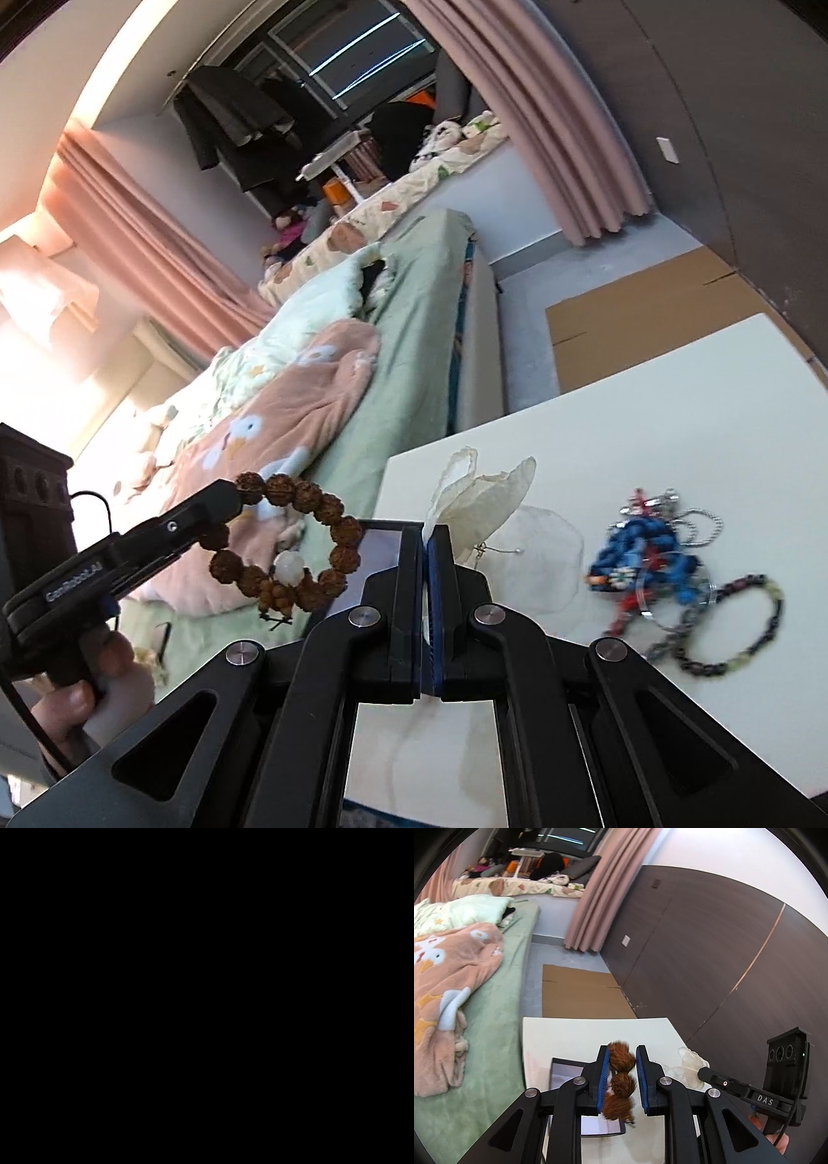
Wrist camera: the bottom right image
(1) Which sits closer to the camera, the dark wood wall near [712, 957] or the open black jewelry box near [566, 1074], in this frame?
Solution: open black jewelry box
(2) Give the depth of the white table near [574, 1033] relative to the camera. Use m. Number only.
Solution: 0.335
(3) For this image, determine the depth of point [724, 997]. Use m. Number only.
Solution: 0.669
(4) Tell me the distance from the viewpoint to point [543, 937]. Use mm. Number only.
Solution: 1492
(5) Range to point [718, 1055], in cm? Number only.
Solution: 65.6
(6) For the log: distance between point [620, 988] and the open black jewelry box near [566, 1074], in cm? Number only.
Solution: 124.3
